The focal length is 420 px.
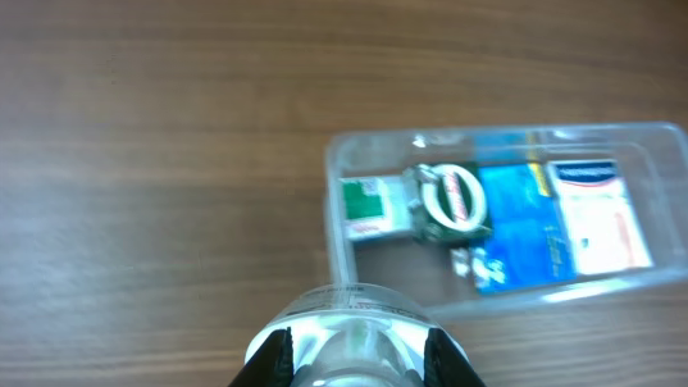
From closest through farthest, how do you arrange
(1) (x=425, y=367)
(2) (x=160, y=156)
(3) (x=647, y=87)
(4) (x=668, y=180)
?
(1) (x=425, y=367) < (2) (x=160, y=156) < (4) (x=668, y=180) < (3) (x=647, y=87)

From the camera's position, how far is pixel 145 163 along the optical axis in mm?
354

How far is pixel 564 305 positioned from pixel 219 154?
0.348 meters

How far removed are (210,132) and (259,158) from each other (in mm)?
48

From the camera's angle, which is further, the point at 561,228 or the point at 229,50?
the point at 229,50

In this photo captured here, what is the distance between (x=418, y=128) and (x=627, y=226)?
0.215 meters

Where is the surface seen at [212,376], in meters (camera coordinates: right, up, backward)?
(-0.100, -0.139, -0.315)

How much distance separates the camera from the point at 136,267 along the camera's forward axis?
1.079ft

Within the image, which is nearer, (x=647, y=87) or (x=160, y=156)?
(x=160, y=156)

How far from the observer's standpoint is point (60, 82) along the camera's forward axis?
14.26 inches

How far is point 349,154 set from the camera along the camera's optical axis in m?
0.389

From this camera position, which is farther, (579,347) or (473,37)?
(473,37)

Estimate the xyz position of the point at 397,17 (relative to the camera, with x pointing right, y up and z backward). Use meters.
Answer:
(0.058, 0.189, -0.448)

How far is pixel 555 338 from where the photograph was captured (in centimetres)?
37.2

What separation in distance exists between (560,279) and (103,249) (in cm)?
37.6

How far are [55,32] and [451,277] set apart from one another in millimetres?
412

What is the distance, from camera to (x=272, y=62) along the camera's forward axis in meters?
0.405

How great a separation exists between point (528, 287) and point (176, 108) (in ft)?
1.130

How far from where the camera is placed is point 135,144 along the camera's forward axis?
1.174ft

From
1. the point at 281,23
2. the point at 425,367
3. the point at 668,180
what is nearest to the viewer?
the point at 425,367

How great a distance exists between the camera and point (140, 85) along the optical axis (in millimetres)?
374

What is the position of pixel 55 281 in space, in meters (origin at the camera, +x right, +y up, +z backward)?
(-0.215, -0.066, -0.316)

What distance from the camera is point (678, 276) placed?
41.6 centimetres
